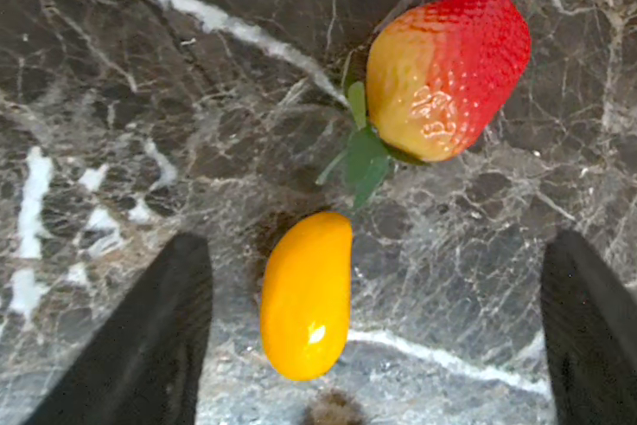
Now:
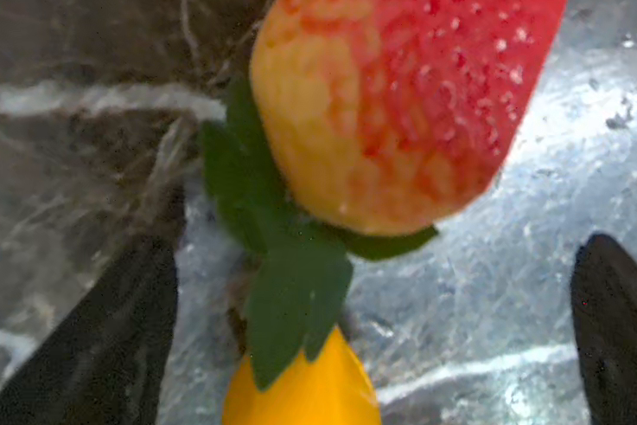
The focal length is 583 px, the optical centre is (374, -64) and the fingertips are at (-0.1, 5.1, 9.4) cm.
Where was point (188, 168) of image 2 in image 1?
[299, 108]
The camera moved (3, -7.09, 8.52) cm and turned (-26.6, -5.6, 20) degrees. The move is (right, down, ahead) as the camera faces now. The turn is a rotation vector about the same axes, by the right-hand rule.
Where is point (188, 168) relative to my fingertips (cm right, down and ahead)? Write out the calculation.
Same point in image 1: (299, 108)
Lens distortion: small
Without the rotation = (299, 108) rotated by (26.6, 5.6, -20) degrees = (372, -159)
Disparity in y = -159 - 168 = -327 px
Pixels from centre = -159 - (-64) = -95 px
Depth = (focal length * move down - pixels from centre * move ahead) / disparity = (583 * (-7.09) - (-95) * 8.52) / (-327) = (-4133.47 - (-809.4)) / (-327) = -3324.07 / (-327) = 10.2 cm
Right of the camera ≈ -3.2 cm
Down from the camera ≈ 3.8 cm
Offset = (right, down, depth) - fingertips = (-3.2, 3.8, 10.2) - (-0.1, 5.1, 9.4) = (-3.1, -1.3, 0.8) cm
If I closed now, would that point be between the fingertips? maybe
